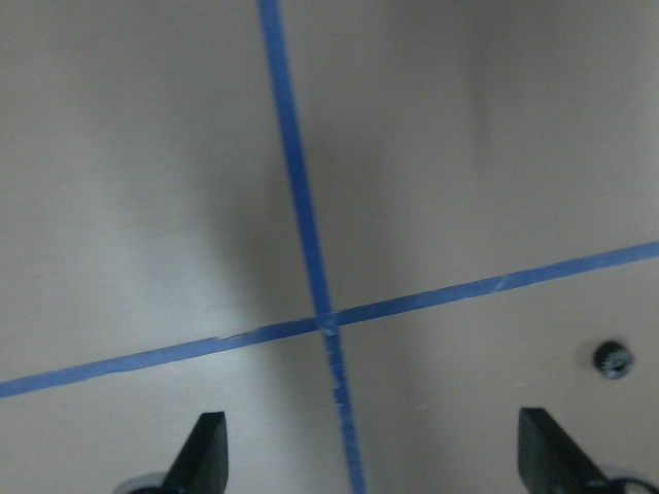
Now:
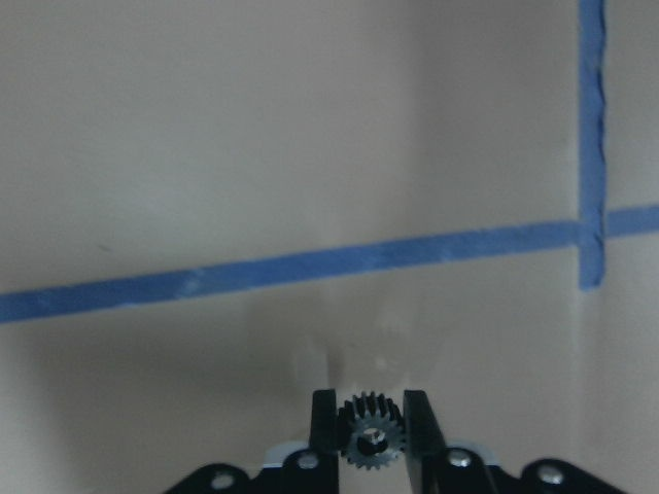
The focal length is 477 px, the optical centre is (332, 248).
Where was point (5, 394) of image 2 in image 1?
[393, 353]
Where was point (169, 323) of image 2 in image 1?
[485, 307]
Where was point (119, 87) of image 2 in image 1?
[473, 183]
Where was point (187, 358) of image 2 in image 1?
[493, 325]
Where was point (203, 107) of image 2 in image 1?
[515, 189]
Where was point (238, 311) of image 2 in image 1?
[522, 297]
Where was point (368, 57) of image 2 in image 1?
[604, 154]
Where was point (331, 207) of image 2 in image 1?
[578, 235]
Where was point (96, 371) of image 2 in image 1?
[443, 336]
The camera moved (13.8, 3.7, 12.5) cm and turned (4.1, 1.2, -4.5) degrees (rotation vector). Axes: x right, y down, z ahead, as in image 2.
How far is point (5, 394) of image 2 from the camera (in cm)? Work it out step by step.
Same point in image 1: (393, 353)
Lens distortion: small
Without the rotation = (393, 353) rotated by (-4.1, -1.2, 4.5) degrees = (374, 393)
Disparity in x = 374 - 5 = 369 px
Pixels from centre = 374 - 332 = 42 px
Depth = (focal length * move right - pixels from centre * move ahead) / disparity = (477 * 13.8 - 42 * 12.5) / 369 = (6582.6 - 525) / 369 = 6057.6 / 369 = 16.4 cm
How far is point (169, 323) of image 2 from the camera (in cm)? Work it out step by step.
Same point in image 1: (485, 307)
Lens distortion: small
Without the rotation = (485, 307) rotated by (-4.1, -1.2, 4.5) degrees = (469, 353)
Disparity in x = 469 - 169 = 300 px
Pixels from centre = 469 - 332 = 137 px
Depth = (focal length * move right - pixels from centre * move ahead) / disparity = (477 * 13.8 - 137 * 12.5) / 300 = (6582.6 - 1712.5) / 300 = 4870.1 / 300 = 16.2 cm
